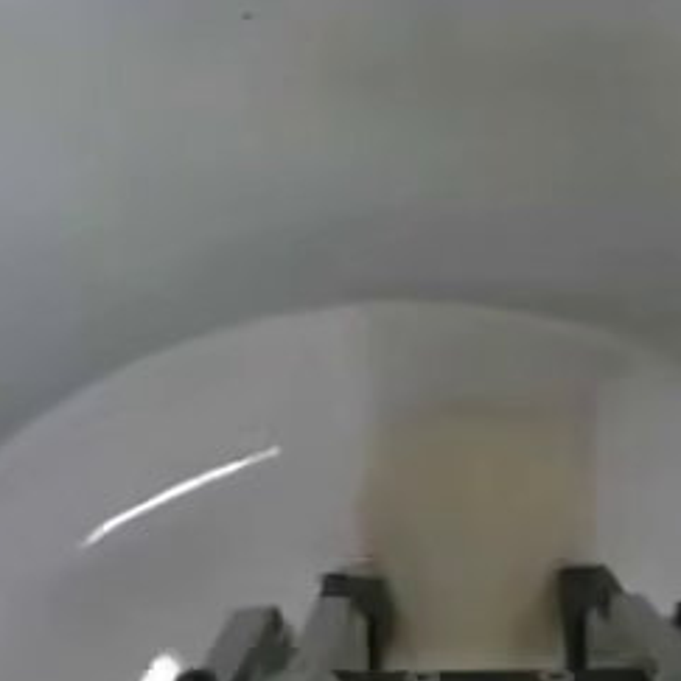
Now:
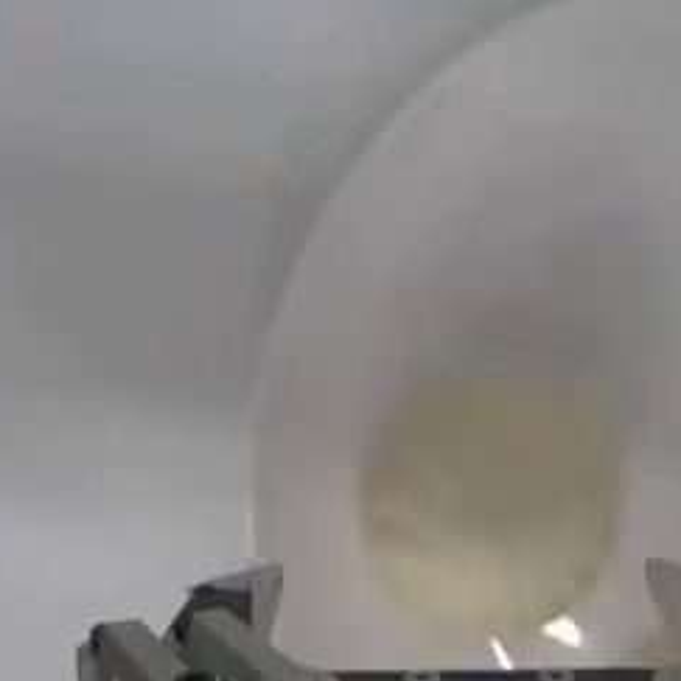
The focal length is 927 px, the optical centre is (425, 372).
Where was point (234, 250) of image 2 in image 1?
out of view
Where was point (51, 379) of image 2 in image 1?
out of view
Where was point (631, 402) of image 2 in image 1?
out of view
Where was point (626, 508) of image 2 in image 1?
out of view
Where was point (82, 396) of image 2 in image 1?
out of view
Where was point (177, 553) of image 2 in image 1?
out of view
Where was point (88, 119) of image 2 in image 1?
out of view
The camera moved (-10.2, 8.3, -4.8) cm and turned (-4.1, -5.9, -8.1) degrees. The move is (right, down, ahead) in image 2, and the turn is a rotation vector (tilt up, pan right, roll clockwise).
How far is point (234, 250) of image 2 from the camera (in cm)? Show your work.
Same point in image 1: out of view, so can't triangulate
Estimated depth ≈ 29.2 cm
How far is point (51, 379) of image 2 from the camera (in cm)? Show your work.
Same point in image 1: out of view, so can't triangulate
Estimated depth ≈ 29.5 cm
